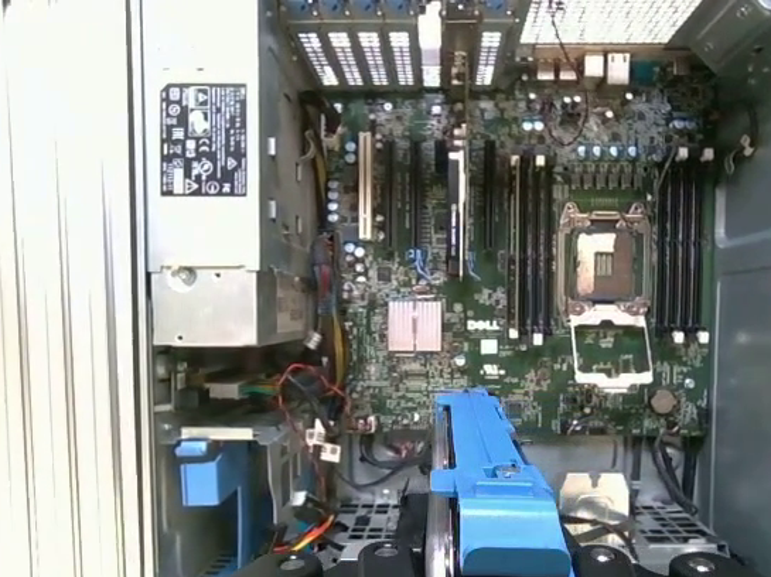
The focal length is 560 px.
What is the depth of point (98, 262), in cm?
48.6
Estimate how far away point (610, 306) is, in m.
0.46
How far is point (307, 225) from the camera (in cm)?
42.9
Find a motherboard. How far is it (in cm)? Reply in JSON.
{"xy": [524, 243], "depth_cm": 45.8}
